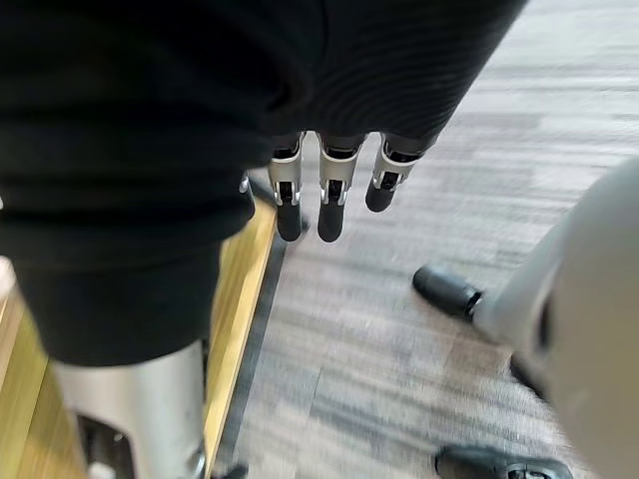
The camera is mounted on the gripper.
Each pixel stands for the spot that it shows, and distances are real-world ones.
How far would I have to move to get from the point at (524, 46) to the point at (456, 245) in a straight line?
40 centimetres
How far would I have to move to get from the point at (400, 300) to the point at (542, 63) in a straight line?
51 centimetres
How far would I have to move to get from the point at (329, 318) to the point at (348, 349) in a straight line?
7 centimetres
